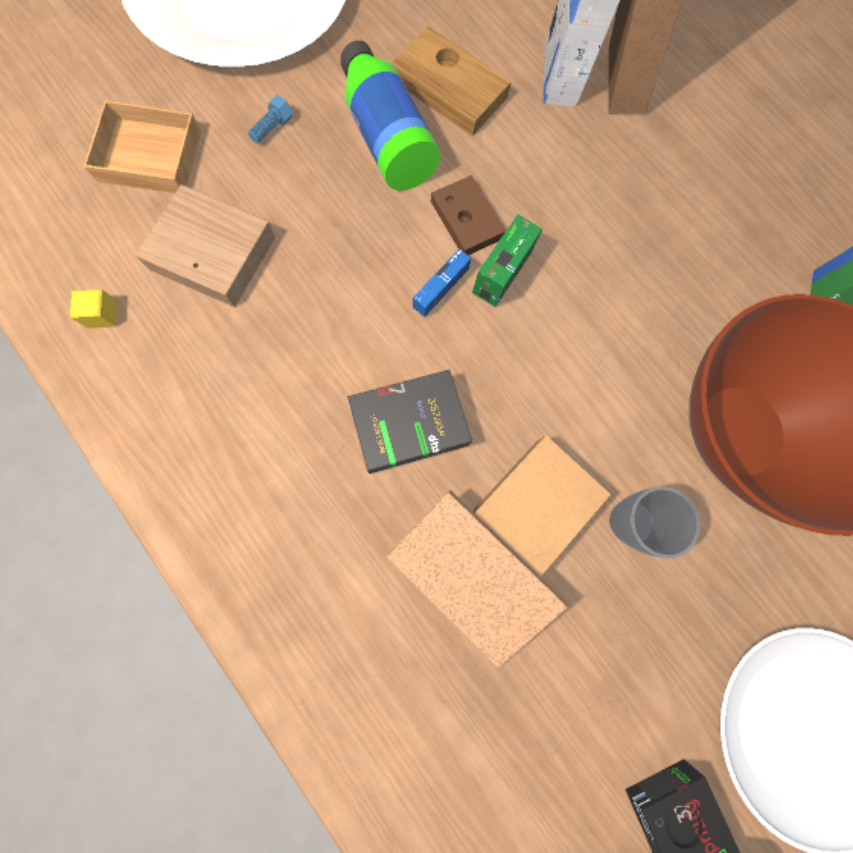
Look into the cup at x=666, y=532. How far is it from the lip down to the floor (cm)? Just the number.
4.7

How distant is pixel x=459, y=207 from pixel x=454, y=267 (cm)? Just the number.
6.3

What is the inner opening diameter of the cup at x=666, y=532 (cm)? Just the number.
4.4

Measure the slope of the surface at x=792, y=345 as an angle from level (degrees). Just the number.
60

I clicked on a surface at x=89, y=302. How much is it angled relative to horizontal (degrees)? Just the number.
0

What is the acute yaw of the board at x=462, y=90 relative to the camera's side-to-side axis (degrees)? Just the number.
38

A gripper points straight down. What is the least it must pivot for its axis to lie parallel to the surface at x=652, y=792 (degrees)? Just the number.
0

